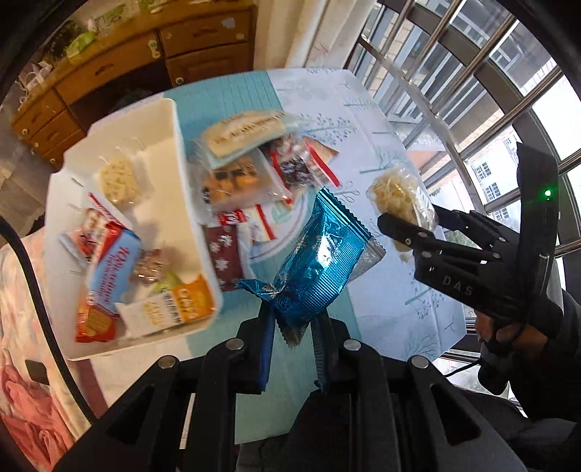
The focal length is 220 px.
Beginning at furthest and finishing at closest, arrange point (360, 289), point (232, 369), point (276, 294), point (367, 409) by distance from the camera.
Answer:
point (360, 289), point (276, 294), point (232, 369), point (367, 409)

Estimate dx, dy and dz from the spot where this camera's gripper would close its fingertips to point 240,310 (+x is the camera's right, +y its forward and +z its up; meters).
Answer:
(-0.062, 0.143, -0.047)

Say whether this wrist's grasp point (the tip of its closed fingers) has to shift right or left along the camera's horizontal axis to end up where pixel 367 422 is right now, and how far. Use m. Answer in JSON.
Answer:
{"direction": "right", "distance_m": 0.021}

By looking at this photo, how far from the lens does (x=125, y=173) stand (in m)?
0.264

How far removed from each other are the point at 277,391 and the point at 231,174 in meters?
0.293

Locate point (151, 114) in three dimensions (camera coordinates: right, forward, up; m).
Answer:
(-0.208, 0.248, 0.200)

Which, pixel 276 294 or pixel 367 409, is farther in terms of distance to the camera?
pixel 276 294

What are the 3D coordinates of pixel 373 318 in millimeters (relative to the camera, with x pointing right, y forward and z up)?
(122, 294, -104)

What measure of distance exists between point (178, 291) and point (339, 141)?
0.344 m

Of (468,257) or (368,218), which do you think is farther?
(368,218)

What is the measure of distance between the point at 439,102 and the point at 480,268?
431mm

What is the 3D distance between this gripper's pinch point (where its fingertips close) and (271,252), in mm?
170

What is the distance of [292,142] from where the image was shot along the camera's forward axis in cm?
29.9

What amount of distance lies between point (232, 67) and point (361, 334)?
1.009 meters

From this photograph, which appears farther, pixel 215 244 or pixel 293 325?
pixel 215 244

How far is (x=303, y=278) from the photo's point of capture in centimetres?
9.8

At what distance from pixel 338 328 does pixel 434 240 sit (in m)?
0.099

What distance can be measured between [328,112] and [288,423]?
0.531 metres

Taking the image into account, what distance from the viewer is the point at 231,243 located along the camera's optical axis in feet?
0.877

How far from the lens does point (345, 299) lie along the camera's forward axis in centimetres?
29.5

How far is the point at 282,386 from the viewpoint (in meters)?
0.256

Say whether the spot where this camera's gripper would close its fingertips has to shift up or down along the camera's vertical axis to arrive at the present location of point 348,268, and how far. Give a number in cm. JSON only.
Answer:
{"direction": "up", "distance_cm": 2.5}

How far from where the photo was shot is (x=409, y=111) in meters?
1.027

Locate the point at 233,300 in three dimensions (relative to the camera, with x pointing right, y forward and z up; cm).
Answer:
(-7.1, 27.5, -7.0)

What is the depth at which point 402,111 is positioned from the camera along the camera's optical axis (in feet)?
3.372

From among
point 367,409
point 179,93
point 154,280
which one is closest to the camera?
point 367,409

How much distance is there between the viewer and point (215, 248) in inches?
10.50
